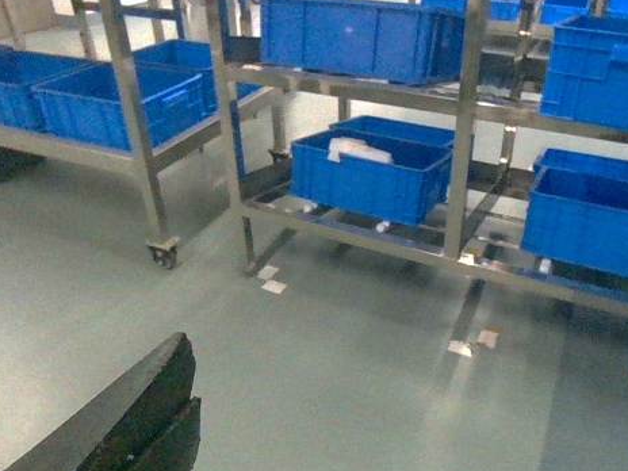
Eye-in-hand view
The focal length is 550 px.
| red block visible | no |
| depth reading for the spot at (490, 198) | 1.75 m |
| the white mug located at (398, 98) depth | white mug not found |
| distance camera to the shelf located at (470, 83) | 1.10 m |
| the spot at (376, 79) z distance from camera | 1.30 m |
